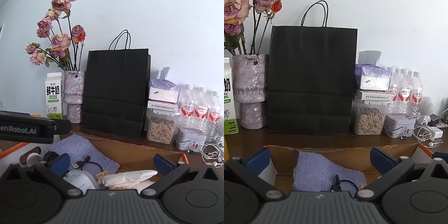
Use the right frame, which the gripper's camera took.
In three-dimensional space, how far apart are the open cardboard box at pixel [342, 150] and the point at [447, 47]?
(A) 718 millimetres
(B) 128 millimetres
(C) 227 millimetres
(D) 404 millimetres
A

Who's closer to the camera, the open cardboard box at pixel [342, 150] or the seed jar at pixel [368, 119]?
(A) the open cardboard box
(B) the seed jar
A

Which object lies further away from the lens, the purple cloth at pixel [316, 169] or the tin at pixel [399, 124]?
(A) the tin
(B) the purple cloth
A

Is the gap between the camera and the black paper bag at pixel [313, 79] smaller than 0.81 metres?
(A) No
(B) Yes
B

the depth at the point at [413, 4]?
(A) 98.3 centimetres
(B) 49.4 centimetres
B

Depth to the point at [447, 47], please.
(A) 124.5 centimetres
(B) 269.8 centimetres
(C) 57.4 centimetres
C

